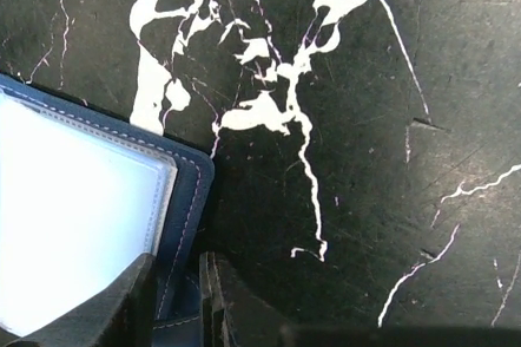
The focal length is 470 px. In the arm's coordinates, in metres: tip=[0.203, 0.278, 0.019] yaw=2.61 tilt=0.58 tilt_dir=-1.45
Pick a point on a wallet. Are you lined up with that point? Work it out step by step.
Wallet: pixel (96, 192)
Going straight down, the gripper lands at: (177, 260)
Offset right in the image: about -0.027 m
Offset up in the image: about 0.020 m
Image right, in the arm's axes = (cos(yaw), sin(yaw)) = (cos(2.61), sin(2.61)) = (-0.862, 0.507)
Image up, in the arm's axes = (-sin(yaw), cos(yaw)) = (-0.507, -0.862)
Move = offset right * image right + offset up * image up = -0.027 * (-0.862, 0.507) + 0.020 * (-0.507, -0.862) = (0.013, -0.031) m
Goal = tip + move = (0.203, 0.278) + (0.013, -0.031) = (0.216, 0.247) m
Distance to move = sqrt(0.013^2 + (-0.031)^2) = 0.034 m
Lined up (within 0.02 m)? 0.034 >= 0.02, so no
